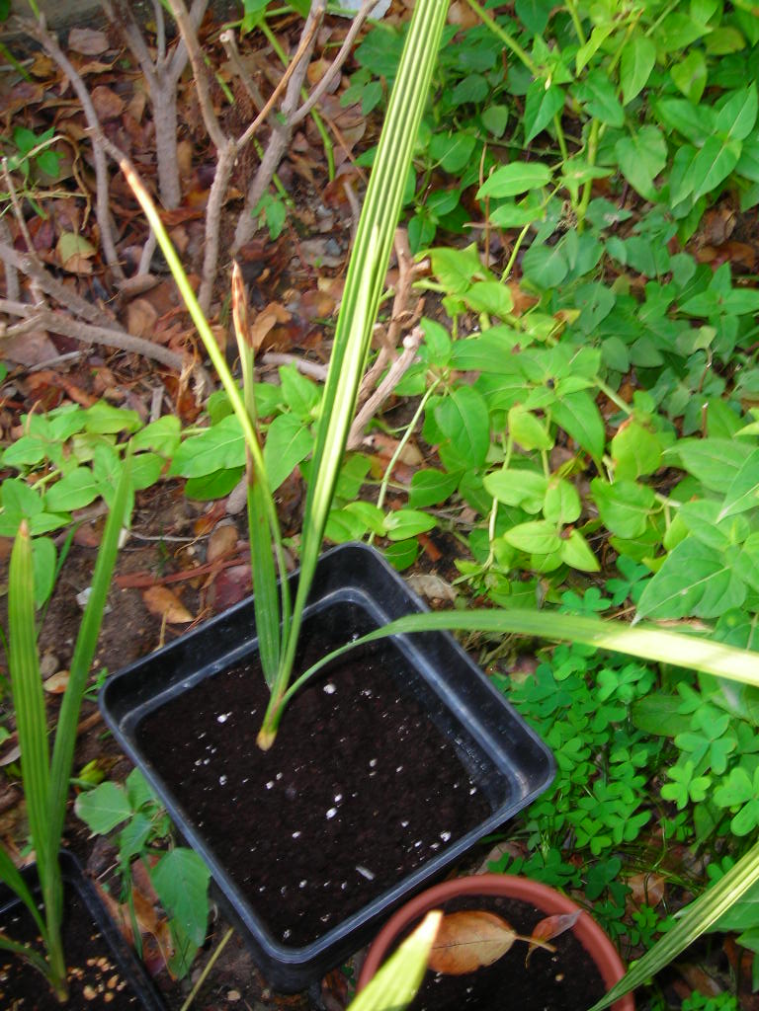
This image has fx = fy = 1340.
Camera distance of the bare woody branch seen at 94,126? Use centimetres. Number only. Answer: 74.8
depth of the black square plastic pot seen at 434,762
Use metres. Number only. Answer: 0.641
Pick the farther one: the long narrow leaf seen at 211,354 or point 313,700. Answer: point 313,700
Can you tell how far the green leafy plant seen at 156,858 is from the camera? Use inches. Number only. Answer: 26.7
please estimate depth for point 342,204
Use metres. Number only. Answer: 0.905
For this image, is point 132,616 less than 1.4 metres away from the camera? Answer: Yes.
